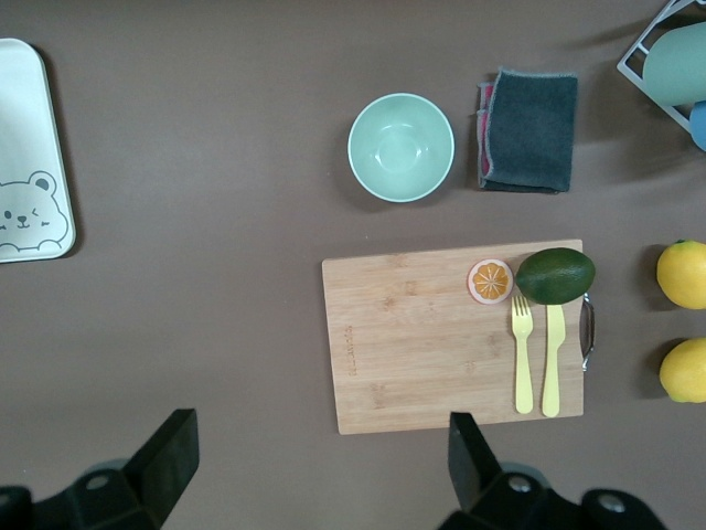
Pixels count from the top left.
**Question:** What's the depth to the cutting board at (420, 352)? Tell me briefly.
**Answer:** The cutting board at (420, 352) sits about 55.8 centimetres away.

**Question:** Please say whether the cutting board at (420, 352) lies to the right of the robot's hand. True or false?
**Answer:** True

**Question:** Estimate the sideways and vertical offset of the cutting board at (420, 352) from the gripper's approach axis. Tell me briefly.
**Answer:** You'd move 9.9 centimetres to the right and 9.8 centimetres down.

